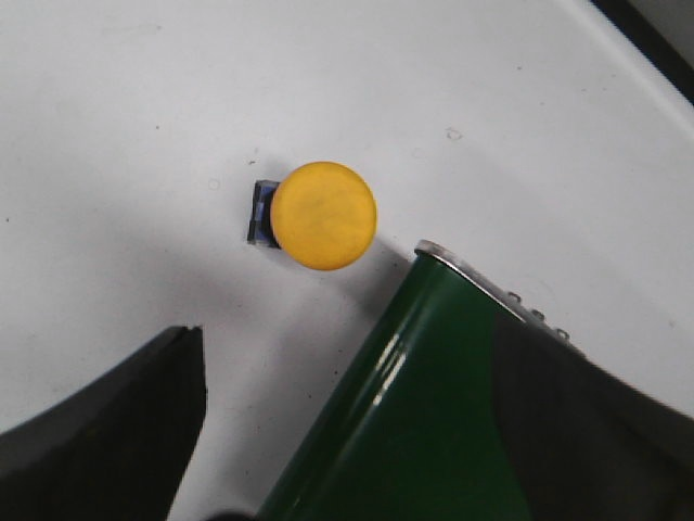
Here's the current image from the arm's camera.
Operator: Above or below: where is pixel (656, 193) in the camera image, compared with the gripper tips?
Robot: In the camera image, pixel (656, 193) is above the gripper tips.
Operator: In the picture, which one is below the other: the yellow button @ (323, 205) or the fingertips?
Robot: The fingertips appear below the yellow button @ (323, 205) in the picture.
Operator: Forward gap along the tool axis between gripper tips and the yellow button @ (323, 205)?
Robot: About 3.1 in, forward only.
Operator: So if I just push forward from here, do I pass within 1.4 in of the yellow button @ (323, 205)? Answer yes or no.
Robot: Yes
